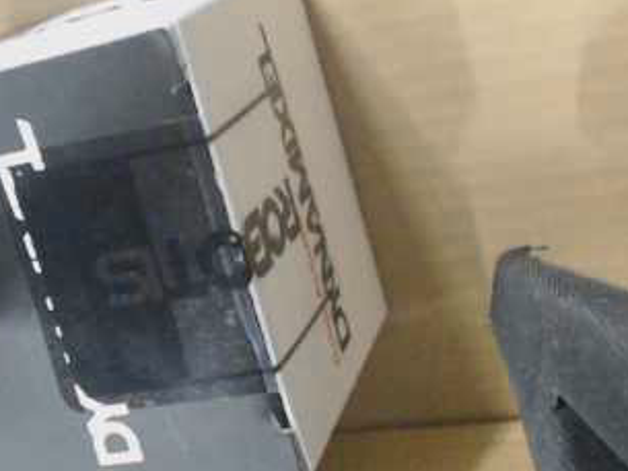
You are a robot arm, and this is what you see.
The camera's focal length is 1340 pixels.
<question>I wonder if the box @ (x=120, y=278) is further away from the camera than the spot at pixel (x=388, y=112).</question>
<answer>no</answer>
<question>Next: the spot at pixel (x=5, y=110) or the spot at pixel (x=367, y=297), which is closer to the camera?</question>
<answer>the spot at pixel (x=5, y=110)</answer>
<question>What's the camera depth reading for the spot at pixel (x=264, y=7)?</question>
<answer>6.5 inches</answer>
